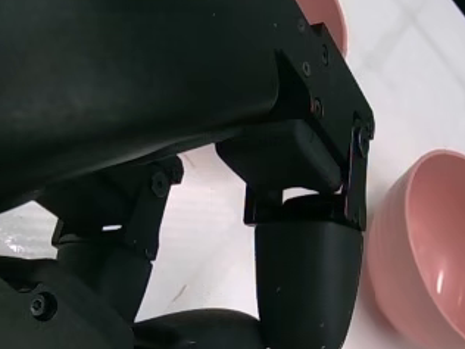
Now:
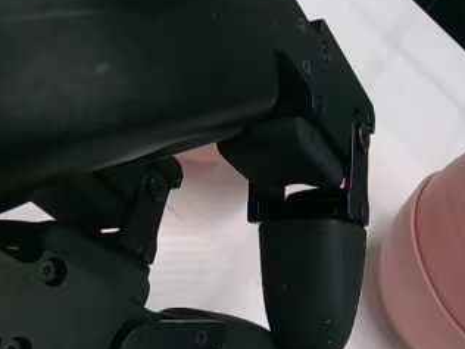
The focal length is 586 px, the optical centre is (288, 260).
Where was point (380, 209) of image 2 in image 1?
[377, 180]
